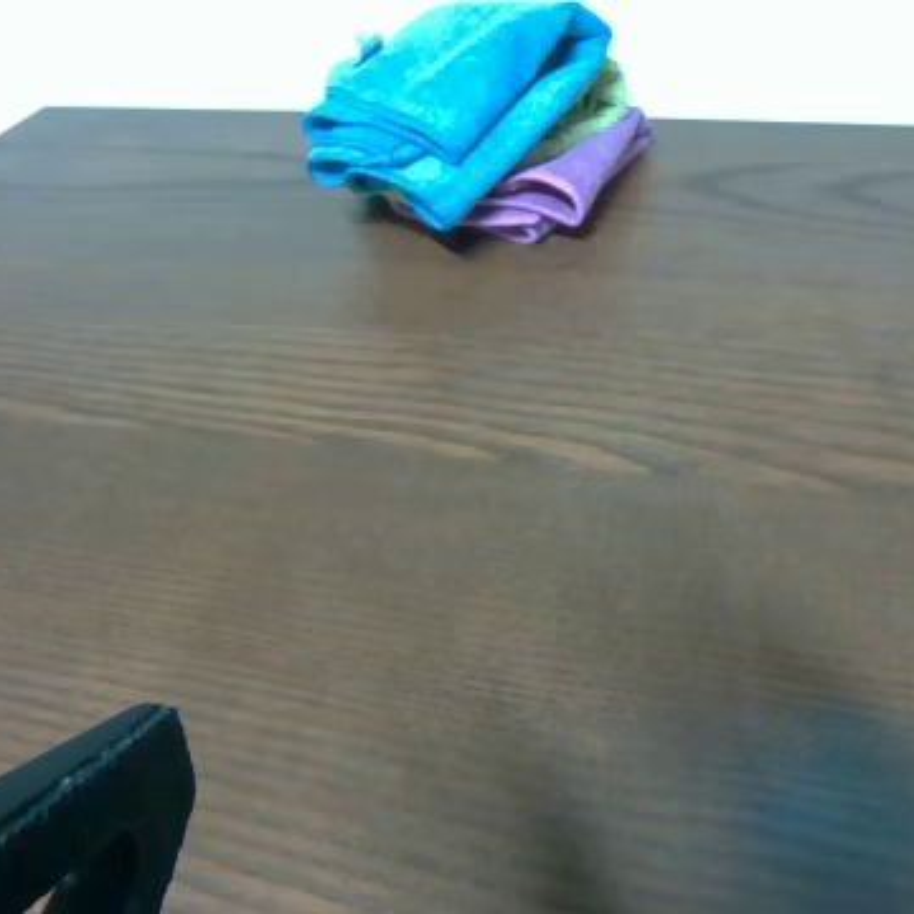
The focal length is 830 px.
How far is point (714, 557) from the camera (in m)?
0.29
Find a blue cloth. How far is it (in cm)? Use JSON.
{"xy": [435, 112], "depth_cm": 40.6}
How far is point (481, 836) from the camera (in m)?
0.23
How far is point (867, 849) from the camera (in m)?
0.22
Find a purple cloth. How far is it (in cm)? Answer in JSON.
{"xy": [542, 199], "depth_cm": 44.4}
